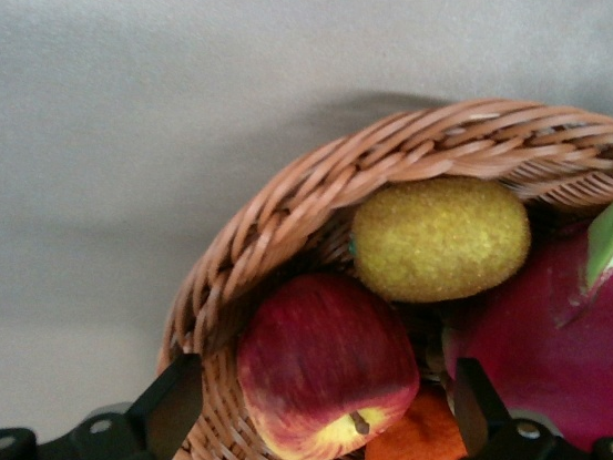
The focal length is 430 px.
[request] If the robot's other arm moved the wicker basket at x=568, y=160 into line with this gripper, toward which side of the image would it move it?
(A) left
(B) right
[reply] A
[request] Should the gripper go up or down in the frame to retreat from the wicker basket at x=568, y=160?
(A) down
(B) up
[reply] A
